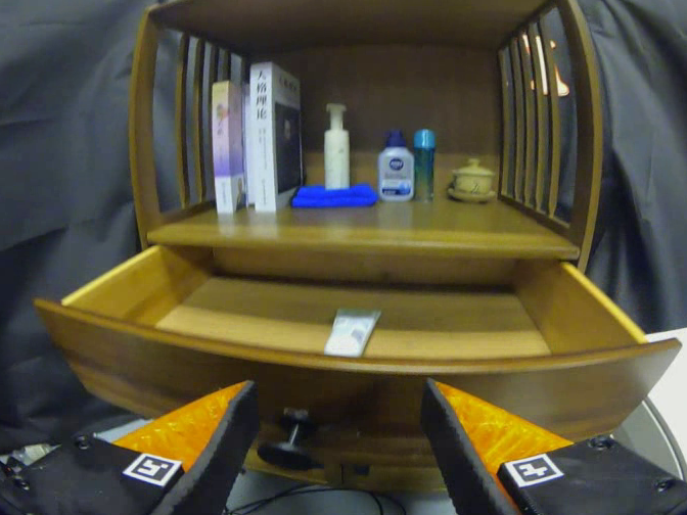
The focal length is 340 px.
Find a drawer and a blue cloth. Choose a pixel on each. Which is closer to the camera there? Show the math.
Drawer: at (242, 333), depth ≈ 37.0 cm
Blue cloth: at (315, 195), depth ≈ 52.4 cm
Comparison: 37.0 < 52.4
Answer: drawer
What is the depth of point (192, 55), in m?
0.430
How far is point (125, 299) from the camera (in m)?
0.321
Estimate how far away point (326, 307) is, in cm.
44.4
